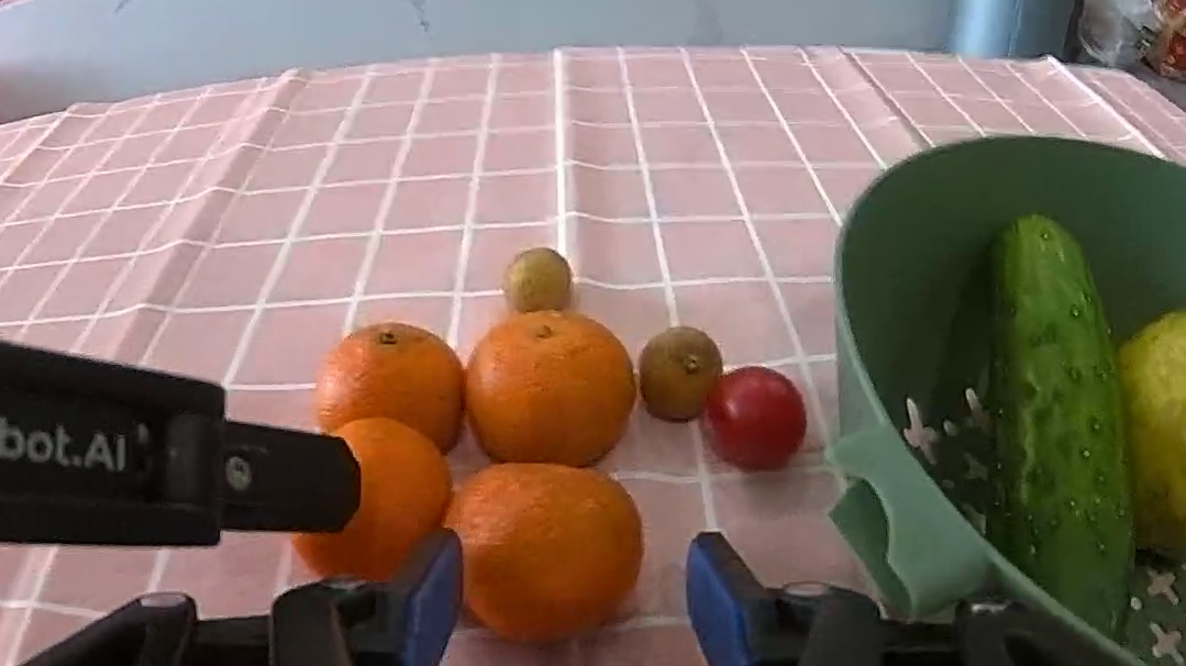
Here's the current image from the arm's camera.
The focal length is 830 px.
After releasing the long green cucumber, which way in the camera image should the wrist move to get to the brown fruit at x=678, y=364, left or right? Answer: left
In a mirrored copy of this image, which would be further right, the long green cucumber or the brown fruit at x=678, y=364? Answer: the brown fruit
